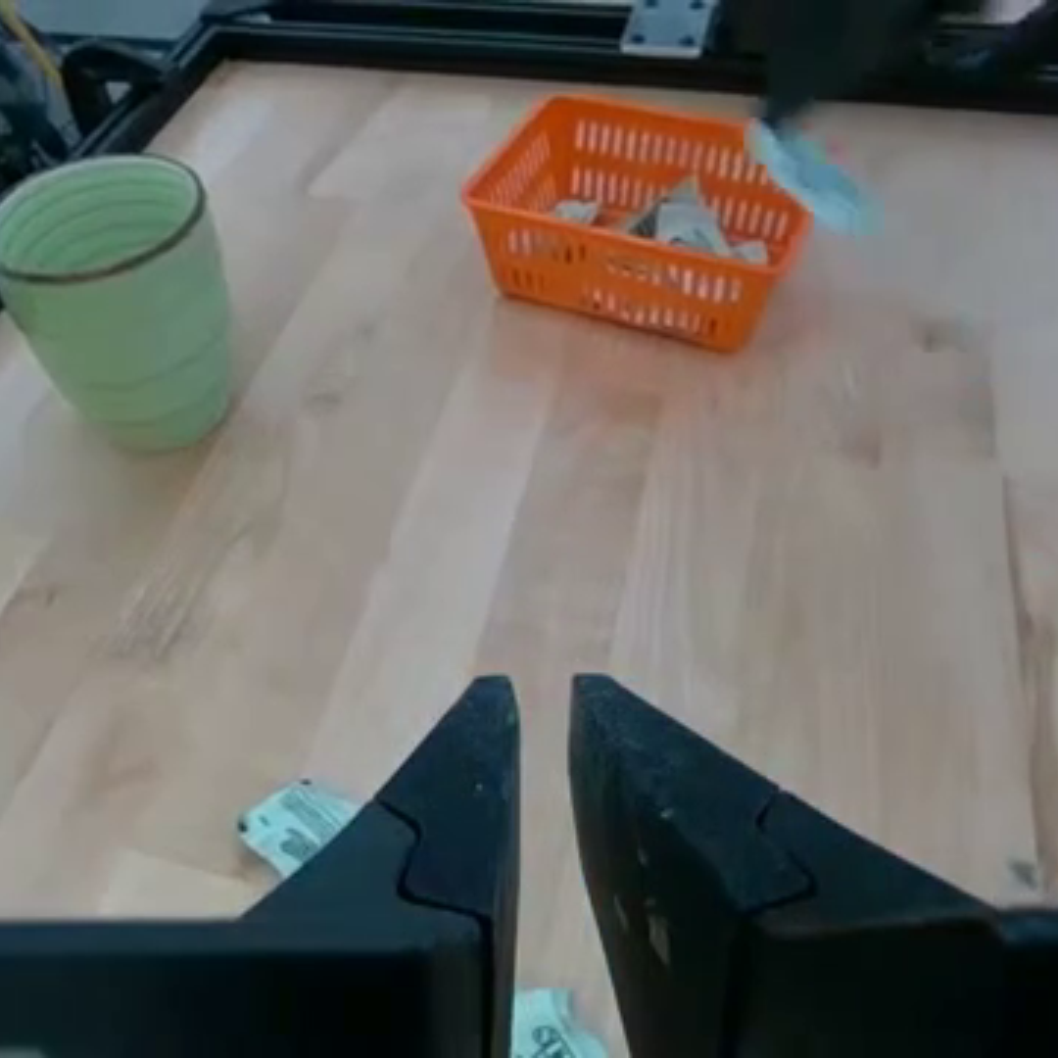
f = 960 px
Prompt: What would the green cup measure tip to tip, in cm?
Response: 12.0 cm

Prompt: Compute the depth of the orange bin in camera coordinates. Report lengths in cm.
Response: 49.6 cm

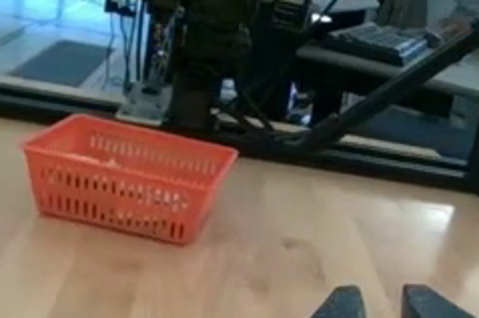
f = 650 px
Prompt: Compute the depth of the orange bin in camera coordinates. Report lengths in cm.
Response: 48.2 cm

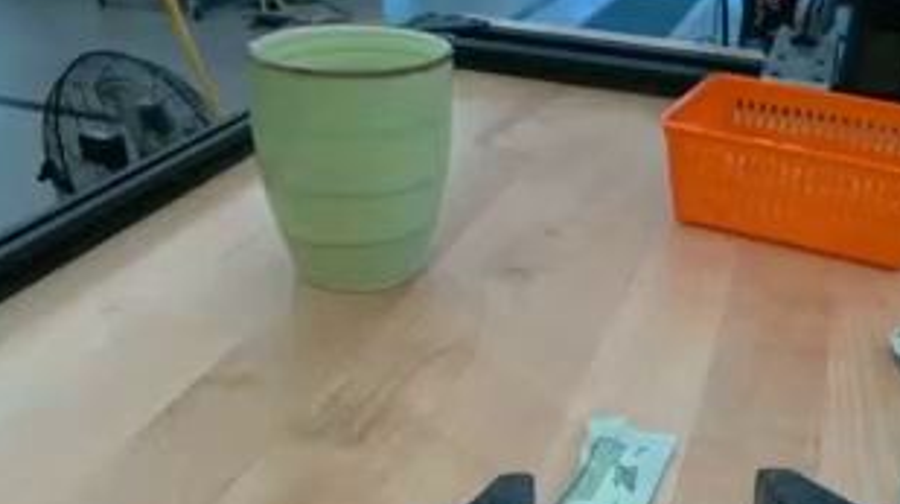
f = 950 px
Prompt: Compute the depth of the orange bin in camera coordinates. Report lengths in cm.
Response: 45.5 cm

